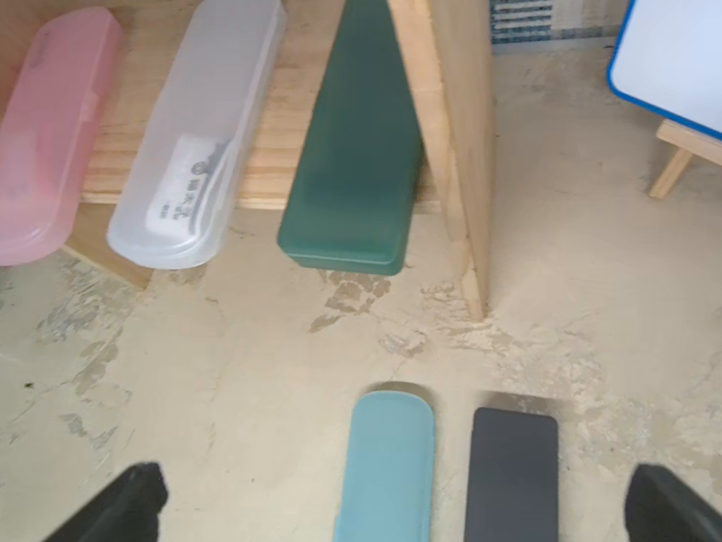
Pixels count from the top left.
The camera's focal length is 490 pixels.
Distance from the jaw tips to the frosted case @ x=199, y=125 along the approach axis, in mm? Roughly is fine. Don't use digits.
two hundred sixty-seven millimetres
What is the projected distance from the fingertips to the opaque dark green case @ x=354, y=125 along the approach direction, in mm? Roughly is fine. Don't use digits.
two hundred thirty-four millimetres
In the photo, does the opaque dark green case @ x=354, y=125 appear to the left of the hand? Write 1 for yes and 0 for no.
1
